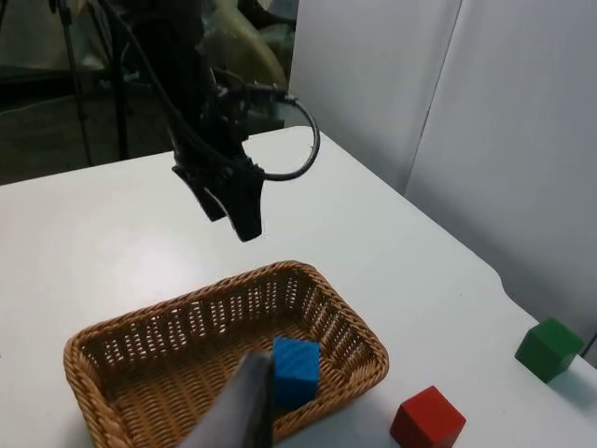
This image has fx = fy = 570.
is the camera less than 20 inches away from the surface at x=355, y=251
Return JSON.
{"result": false}
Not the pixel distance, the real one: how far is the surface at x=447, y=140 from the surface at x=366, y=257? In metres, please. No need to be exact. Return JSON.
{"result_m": 0.25}
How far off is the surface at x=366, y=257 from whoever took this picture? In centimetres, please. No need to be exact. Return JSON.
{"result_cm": 84}
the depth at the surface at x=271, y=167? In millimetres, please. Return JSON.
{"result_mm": 995}
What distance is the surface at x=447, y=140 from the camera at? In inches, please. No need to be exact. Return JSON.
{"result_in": 37}
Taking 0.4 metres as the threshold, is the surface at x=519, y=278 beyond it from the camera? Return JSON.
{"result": true}
